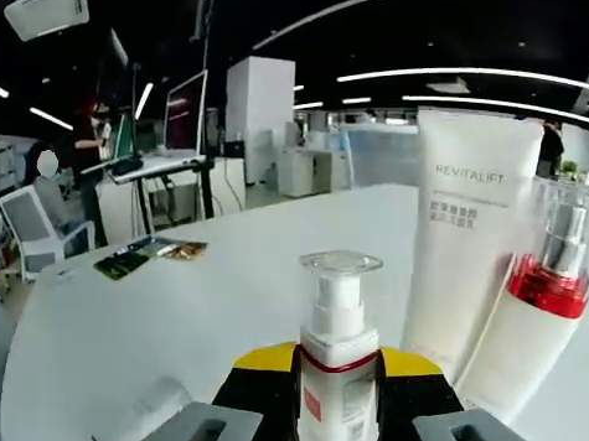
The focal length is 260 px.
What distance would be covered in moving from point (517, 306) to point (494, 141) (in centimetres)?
6.7

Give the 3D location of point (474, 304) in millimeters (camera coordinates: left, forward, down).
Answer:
(-77, 90, 37)

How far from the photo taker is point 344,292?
0.295ft

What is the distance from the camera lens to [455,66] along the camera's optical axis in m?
3.374

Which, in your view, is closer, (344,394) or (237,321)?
(344,394)

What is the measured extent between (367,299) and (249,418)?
0.799 feet

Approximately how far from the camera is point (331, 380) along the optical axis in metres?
0.086

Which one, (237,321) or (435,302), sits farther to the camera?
(237,321)

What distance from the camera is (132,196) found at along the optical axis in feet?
5.055

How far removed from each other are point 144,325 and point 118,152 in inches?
52.16

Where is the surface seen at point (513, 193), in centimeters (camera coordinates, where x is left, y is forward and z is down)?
(-8.5, 7.6, -1.2)

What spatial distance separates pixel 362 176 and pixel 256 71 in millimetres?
3968

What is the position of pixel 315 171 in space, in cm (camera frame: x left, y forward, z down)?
(-30.5, 384.6, -72.8)

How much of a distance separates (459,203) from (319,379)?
9.3cm

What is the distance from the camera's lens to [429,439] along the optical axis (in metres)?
0.039

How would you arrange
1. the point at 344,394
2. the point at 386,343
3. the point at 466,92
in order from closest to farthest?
the point at 344,394, the point at 386,343, the point at 466,92

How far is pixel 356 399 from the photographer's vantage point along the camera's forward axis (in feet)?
0.296

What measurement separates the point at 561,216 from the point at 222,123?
5.428 m

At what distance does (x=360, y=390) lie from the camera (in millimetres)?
91

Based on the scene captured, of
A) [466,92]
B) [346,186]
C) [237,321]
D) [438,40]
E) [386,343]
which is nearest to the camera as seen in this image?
[386,343]

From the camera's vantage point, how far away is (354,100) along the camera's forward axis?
5476mm

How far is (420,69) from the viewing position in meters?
3.863
